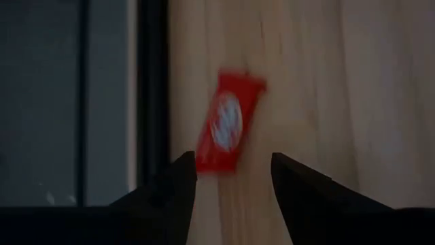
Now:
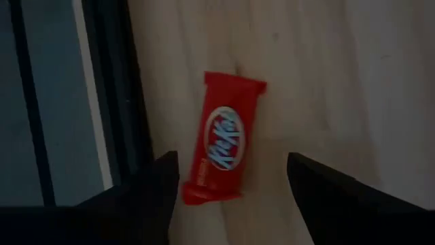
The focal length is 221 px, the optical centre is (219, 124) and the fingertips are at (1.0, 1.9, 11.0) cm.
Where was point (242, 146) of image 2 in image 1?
[240, 134]
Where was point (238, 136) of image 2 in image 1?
[238, 125]
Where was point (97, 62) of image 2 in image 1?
[139, 64]
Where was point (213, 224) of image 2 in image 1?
[210, 197]
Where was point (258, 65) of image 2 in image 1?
[262, 66]
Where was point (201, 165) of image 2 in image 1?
[206, 146]
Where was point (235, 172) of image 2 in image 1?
[232, 155]
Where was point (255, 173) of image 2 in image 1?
[250, 159]
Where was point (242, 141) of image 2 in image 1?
[240, 130]
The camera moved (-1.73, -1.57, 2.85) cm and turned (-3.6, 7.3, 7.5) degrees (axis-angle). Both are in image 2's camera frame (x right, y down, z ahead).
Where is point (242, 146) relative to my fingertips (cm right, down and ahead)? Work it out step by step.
Same point in image 1: (240, 134)
Lens distortion: small
Corrected for the turn = (240, 134) rotated by (3.6, -7.3, -7.5) degrees = (212, 119)
Shift in x = 212 − 242 = -30 px
Pixels from centre = 212 − 219 = -7 px
Depth = (focal length × move right − pixels from centre × move ahead) / shift = (221 × (-1.73) − (-7) × 2.85) / (-30) = (-382.33 − (-19.95)) / (-30) = -362.38 / (-30) = 12.1 cm
Right of the camera = (x − centre x) × depth / focal length = (242 − 219) × 12.1 / 221 = 1.3 cm
Down from the camera = (y − centre y) × depth / focal length = (146 − 124) × 12.1 / 221 = 1.2 cm
From the fingertips = (right, down, depth) − fingertips = (1.3, 1.2, 12.1) − (1.0, 1.9, 11.0) = (0.3, -0.7, 1.1) cm
Would the fingertips close on that exact spot? maybe
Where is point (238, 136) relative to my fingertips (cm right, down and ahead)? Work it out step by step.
Same point in image 1: (238, 125)
Lens distortion: small
Corrected for the turn = (238, 125) rotated by (3.6, -7.3, -7.5) degrees = (209, 110)
Shift in x = 209 − 238 = -29 px
Pixels from centre = 209 − 219 = -10 px
Depth = (focal length × move right − pixels from centre × move ahead) / shift = (221 × (-1.73) − (-10) × 2.85) / (-29) = (-382.33 − (-28.5)) / (-29) = -353.83 / (-29) = 12.2 cm
Right of the camera = (x − centre x) × depth / focal length = (238 − 219) × 12.2 / 221 = 1.0 cm
Down from the camera = (y − centre y) × depth / focal length = (136 − 124) × 12.2 / 221 = 0.7 cm
From the fingertips = (right, down, depth) − fingertips = (1.0, 0.7, 12.2) − (1.0, 1.9, 11.0) = (0.0, -1.2, 1.2) cm
Would the fingertips close on that exact spot? no
